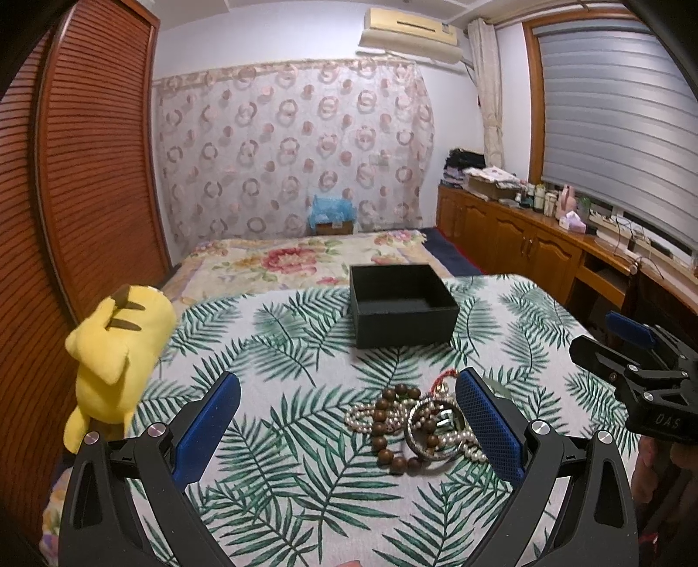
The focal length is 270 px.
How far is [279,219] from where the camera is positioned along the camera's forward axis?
6.886 feet

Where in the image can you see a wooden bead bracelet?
(386, 425)

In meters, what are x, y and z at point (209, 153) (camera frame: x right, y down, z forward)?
(-1.096, -1.132, 1.687)

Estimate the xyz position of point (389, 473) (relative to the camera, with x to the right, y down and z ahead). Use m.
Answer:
(0.035, 0.152, 0.195)

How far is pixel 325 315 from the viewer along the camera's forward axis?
396mm

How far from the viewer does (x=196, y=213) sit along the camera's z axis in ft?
6.22

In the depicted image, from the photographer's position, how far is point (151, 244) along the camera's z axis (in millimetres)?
997

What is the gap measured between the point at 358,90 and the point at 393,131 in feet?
1.50

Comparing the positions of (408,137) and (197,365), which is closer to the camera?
(197,365)

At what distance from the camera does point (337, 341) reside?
13.69 inches

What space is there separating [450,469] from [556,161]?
84.50 inches

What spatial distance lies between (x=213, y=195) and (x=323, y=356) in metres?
2.07

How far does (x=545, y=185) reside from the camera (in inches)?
59.56

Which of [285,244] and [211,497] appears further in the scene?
[285,244]

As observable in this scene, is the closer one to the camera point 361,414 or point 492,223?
point 361,414

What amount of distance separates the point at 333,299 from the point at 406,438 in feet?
0.87

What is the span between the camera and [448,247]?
54.46 inches

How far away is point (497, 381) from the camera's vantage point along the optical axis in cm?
27.5

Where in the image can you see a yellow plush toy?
(116, 353)
